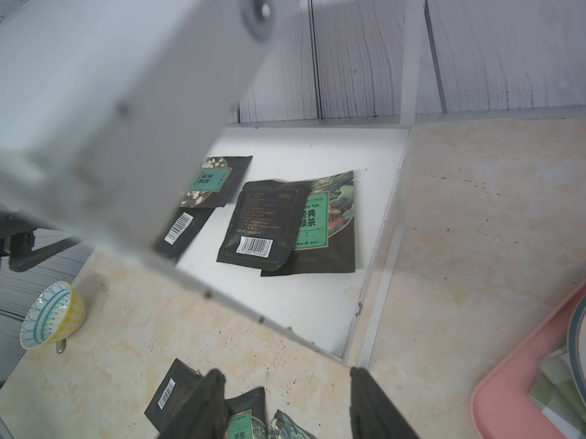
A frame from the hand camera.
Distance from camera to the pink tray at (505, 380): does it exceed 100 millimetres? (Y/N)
Y
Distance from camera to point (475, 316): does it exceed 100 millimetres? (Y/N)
Y
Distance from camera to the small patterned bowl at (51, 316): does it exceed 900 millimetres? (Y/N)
N
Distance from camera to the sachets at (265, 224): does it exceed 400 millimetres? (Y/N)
N
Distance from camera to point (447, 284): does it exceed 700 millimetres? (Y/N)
N
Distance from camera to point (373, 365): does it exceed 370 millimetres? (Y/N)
N
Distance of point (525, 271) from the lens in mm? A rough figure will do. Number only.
281
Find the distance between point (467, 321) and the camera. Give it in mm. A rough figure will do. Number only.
275
